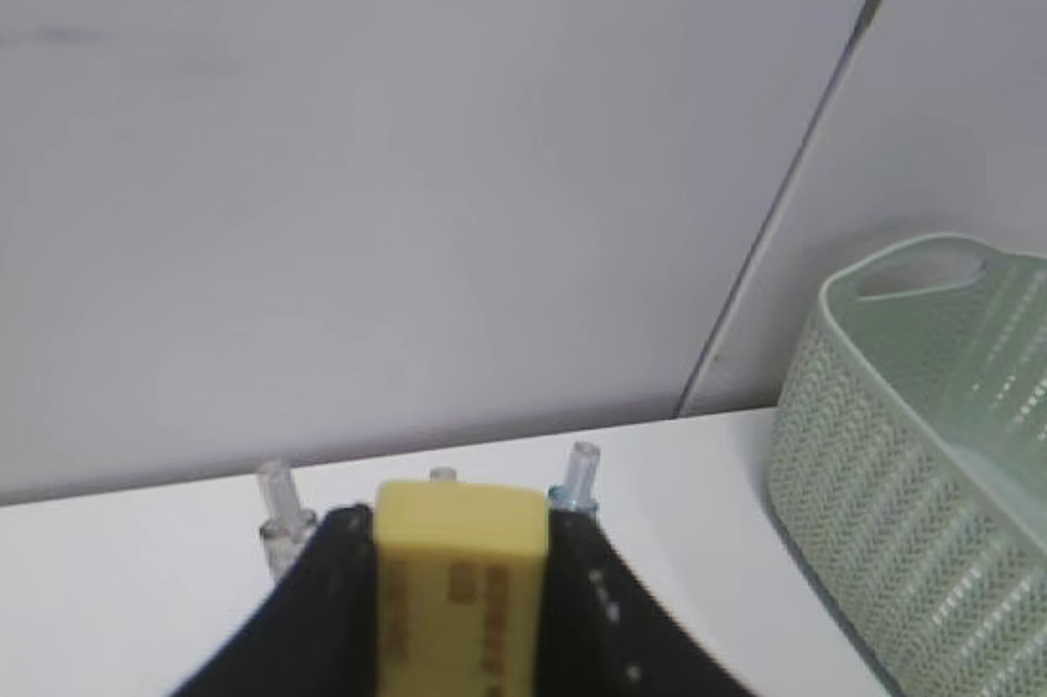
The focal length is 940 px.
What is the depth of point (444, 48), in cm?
26.6
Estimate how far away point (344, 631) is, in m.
0.088
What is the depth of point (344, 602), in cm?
9.3
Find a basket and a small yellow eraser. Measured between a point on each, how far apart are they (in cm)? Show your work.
Basket: pixel (908, 451), depth ≈ 28.9 cm
Small yellow eraser: pixel (463, 547), depth ≈ 10.0 cm
Difference across the image ≈ 14.2 cm
Depth difference = 28.9 − 10.0 = 18.9 cm
Total distance = √(difference across the image² + depth difference²) = √(14.2² + 18.9²) = 23.6 cm
